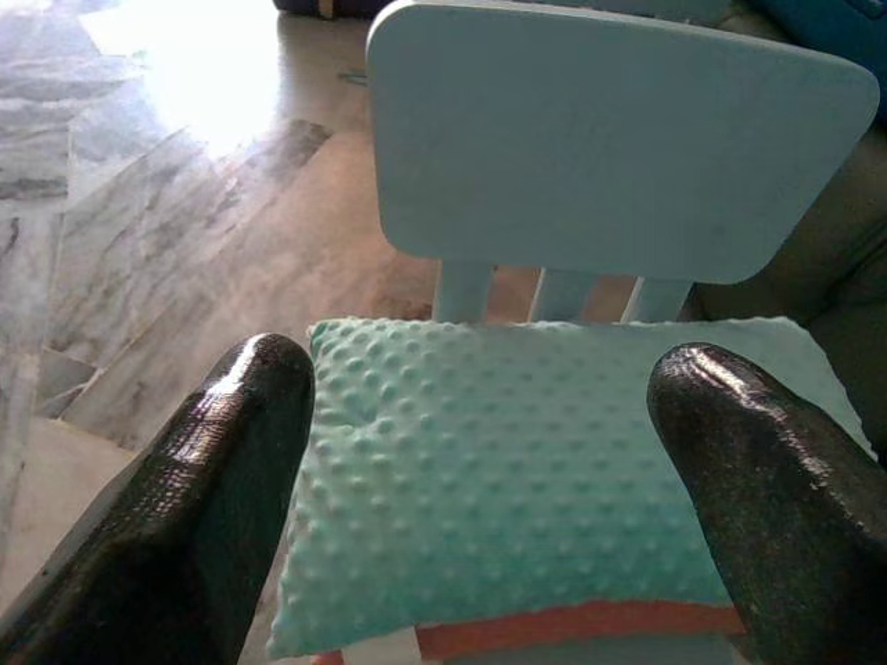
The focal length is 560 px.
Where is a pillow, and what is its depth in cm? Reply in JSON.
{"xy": [513, 470], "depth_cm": 37.5}
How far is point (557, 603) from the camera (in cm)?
36.4
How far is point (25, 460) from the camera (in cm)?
81.3
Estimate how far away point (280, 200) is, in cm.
122.0
